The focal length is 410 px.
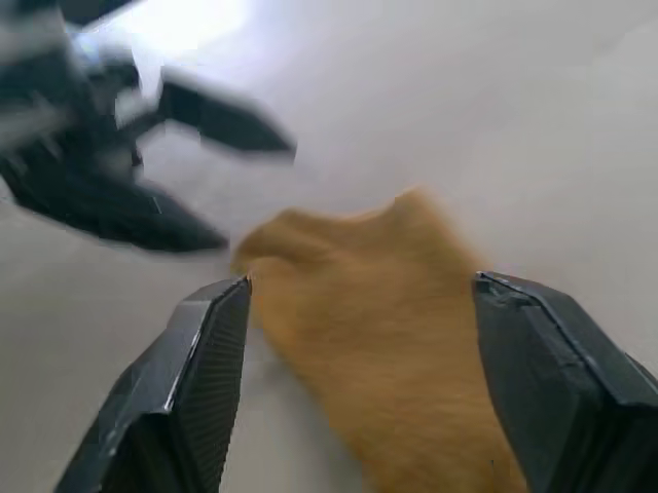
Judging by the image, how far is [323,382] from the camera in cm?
14.3

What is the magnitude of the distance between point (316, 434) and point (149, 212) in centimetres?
9.4

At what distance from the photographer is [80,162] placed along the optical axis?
15.1 cm

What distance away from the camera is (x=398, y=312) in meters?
0.153

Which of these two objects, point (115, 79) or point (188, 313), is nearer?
point (188, 313)

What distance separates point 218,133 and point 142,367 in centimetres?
15.7

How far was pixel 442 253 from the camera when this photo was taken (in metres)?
0.163

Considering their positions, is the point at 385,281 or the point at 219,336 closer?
the point at 219,336

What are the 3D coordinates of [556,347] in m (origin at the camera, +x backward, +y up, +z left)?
(-0.064, -0.016, -0.037)

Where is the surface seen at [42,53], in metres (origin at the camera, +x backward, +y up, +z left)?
(-0.147, 0.071, 0.104)

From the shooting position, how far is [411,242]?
6.79 inches

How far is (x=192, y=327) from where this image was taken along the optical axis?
0.070 meters

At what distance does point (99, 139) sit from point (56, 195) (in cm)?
3.6

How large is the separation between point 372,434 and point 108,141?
6.08 inches

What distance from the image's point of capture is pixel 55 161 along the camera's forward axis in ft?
0.482

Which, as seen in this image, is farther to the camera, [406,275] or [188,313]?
[406,275]

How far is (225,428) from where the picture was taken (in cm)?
7.5

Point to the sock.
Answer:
[380,340]
